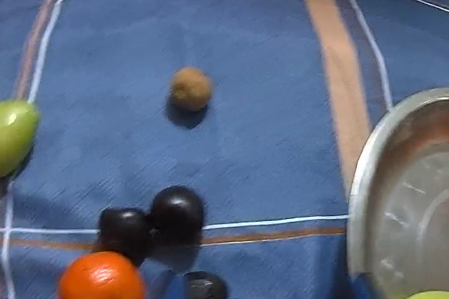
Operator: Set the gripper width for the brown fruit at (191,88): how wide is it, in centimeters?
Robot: 2.4
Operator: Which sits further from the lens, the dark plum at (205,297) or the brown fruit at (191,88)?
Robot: brown fruit
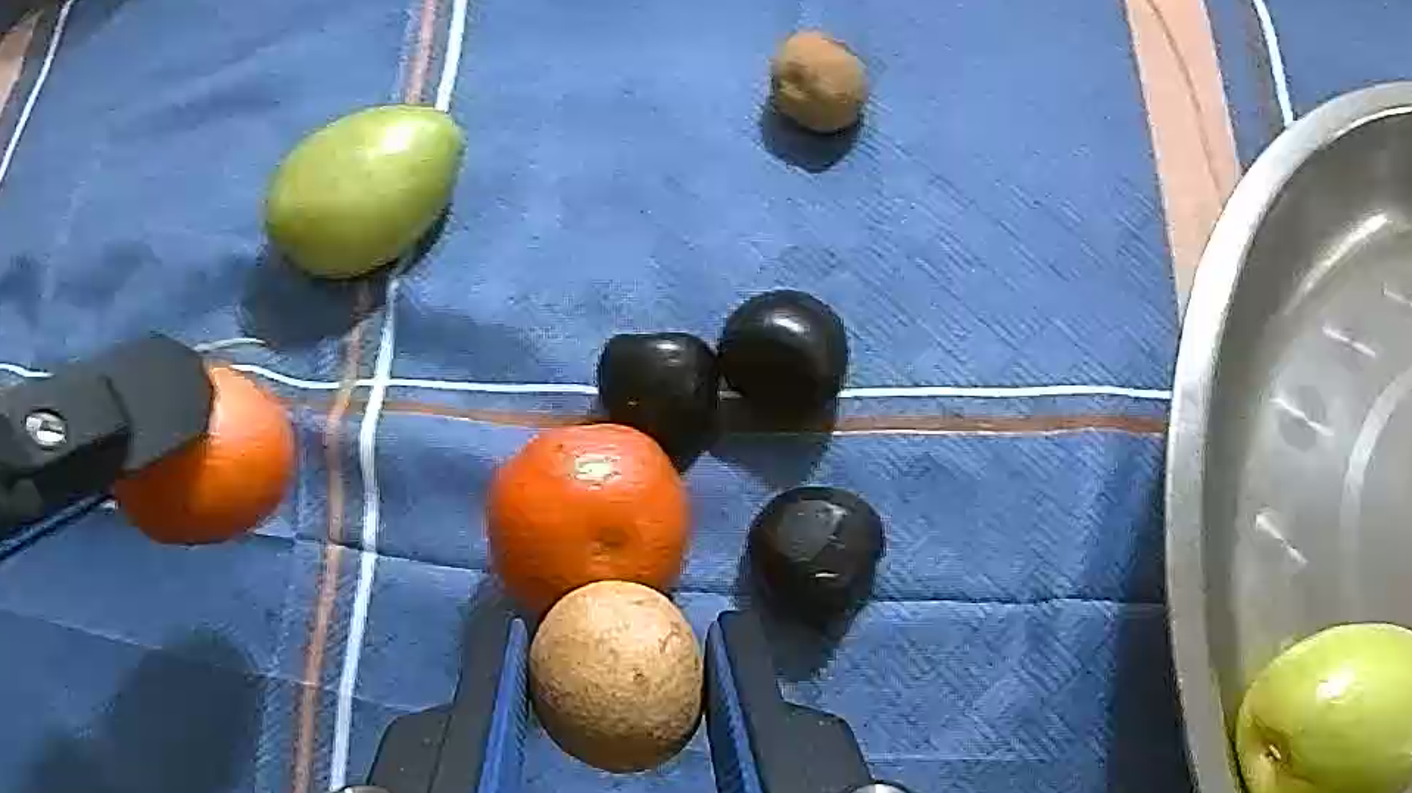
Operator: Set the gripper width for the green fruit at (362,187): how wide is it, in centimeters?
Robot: 5.4
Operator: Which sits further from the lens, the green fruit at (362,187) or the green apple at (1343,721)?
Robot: green fruit
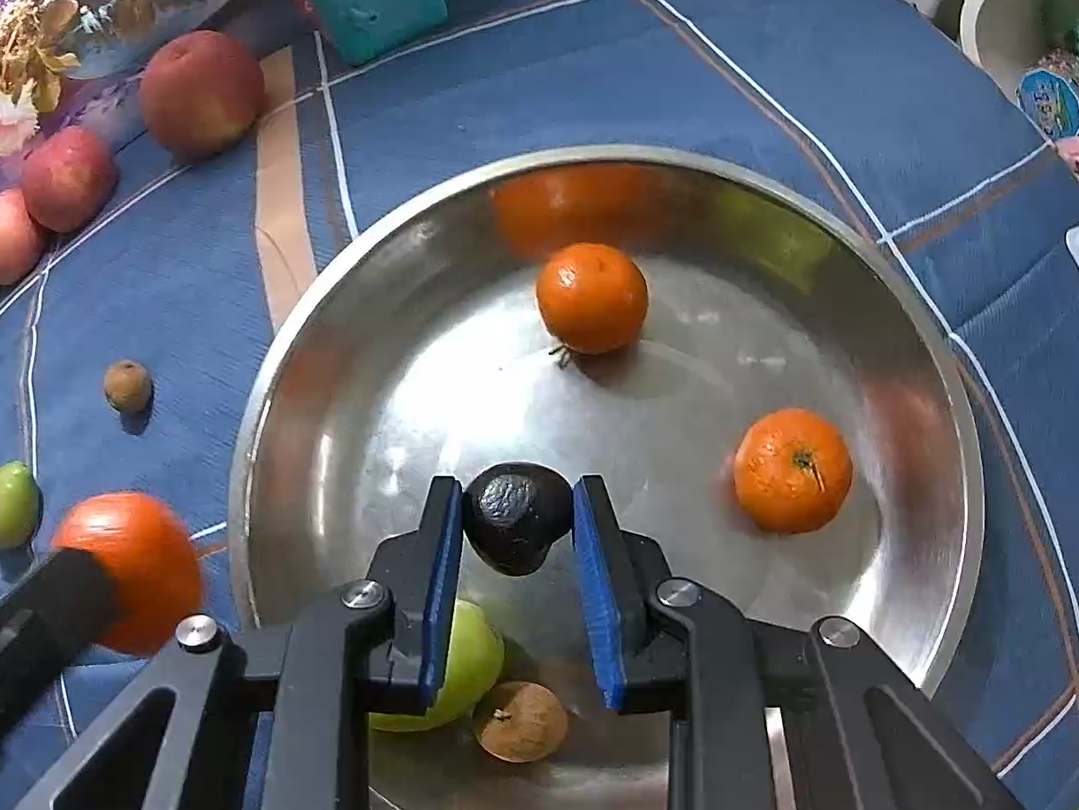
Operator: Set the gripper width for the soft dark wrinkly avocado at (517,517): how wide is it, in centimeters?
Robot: 2.4
